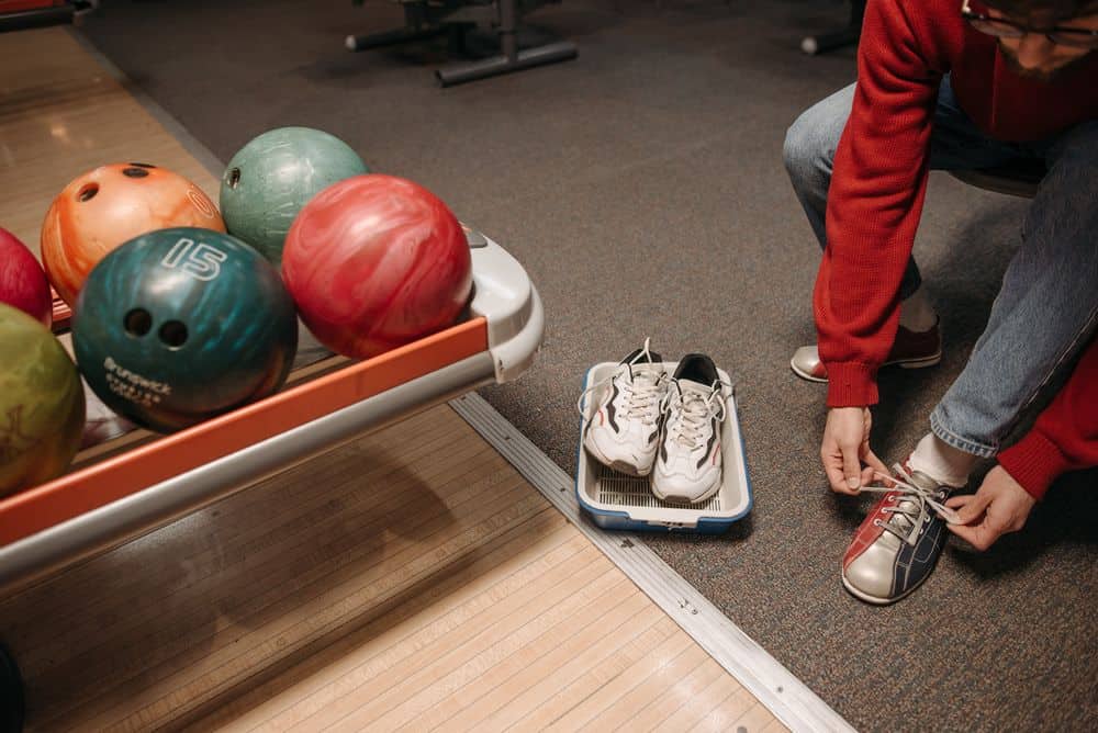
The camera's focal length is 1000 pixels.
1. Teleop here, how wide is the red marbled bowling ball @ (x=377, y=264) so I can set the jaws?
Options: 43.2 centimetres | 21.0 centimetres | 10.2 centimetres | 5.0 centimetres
21.0 centimetres
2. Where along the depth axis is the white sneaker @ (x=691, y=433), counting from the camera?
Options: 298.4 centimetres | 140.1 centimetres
140.1 centimetres
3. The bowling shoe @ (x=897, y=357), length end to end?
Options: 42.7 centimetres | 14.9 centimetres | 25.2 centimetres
25.2 centimetres
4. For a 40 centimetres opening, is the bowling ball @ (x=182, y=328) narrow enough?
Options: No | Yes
Yes
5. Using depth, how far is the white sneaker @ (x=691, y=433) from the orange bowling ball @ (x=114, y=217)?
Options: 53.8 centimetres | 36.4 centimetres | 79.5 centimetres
79.5 centimetres
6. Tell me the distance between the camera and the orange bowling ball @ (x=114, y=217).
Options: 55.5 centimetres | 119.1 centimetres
119.1 centimetres
